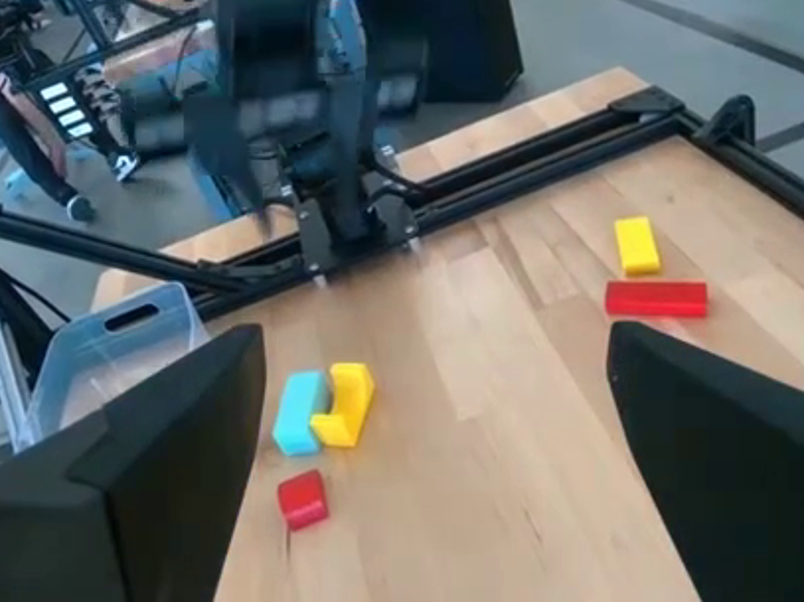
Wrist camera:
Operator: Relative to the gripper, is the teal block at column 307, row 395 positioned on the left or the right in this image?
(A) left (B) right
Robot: (A)
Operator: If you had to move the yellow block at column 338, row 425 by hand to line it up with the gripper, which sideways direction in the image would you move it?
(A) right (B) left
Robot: (A)
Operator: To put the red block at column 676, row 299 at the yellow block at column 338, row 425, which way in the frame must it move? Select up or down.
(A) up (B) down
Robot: (B)
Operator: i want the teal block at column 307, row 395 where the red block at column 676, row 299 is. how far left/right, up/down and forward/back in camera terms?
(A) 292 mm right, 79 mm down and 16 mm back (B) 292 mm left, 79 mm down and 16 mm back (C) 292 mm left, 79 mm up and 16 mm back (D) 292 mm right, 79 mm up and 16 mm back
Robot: (D)
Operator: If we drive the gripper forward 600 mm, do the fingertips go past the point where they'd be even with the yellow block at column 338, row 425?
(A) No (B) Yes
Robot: (B)
